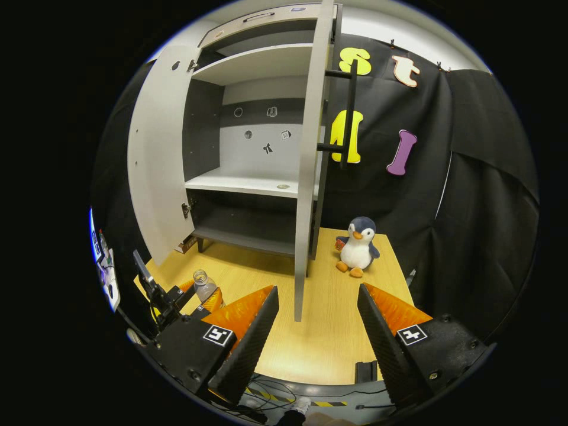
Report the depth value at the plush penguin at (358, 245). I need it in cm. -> 69.1 centimeters.
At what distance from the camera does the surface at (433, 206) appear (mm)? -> 1039 millimeters.
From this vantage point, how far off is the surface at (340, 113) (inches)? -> 33.9 inches.
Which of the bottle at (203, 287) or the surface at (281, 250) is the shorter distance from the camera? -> The bottle at (203, 287).
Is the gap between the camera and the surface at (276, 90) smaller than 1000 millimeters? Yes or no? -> Yes.
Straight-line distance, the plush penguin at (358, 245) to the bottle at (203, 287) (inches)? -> 22.1 inches.
